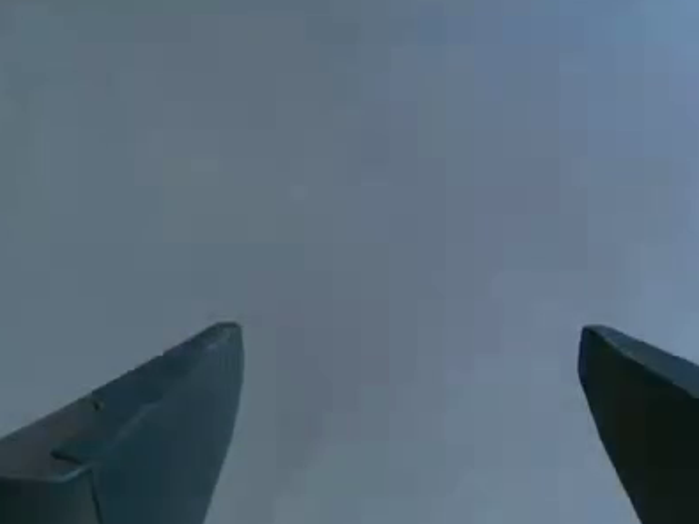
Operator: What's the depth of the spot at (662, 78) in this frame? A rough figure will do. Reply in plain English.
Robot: Roughly 135 mm.
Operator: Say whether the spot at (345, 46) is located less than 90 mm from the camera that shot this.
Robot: no
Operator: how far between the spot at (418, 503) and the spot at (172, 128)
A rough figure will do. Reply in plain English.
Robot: That's roughly 116 mm.
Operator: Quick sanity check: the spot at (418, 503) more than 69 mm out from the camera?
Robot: yes
